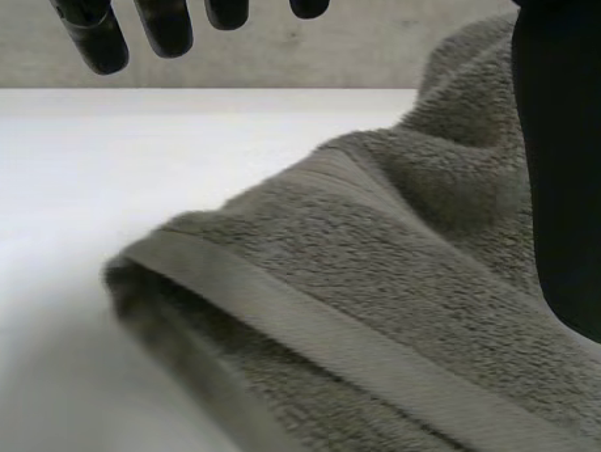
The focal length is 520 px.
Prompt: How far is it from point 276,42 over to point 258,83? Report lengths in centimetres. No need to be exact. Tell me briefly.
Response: approx 6 centimeters

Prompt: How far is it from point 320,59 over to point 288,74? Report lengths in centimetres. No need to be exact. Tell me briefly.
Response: approx 6 centimeters

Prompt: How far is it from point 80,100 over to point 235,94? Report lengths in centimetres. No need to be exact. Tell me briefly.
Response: approx 20 centimeters

